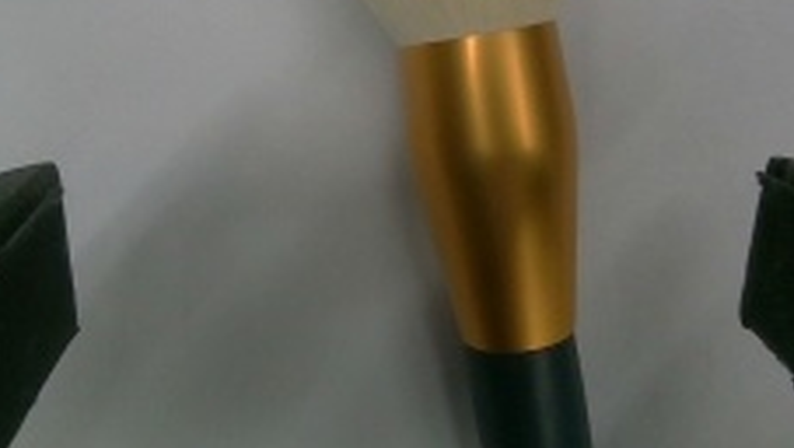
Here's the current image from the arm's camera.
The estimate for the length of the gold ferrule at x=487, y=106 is 5 centimetres.
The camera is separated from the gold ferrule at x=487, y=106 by 10 centimetres.
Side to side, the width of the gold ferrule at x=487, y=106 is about 2 centimetres.
